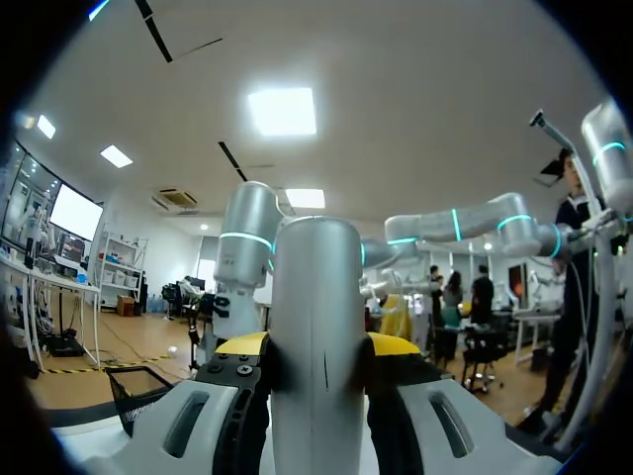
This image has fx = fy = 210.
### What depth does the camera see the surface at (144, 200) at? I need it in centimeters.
341.0

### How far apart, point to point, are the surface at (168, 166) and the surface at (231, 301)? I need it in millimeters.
3358

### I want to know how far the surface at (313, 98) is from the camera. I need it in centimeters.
148.5

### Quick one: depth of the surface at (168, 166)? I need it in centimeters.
243.8

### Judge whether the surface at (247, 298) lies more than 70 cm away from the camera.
no

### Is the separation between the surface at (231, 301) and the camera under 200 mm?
no

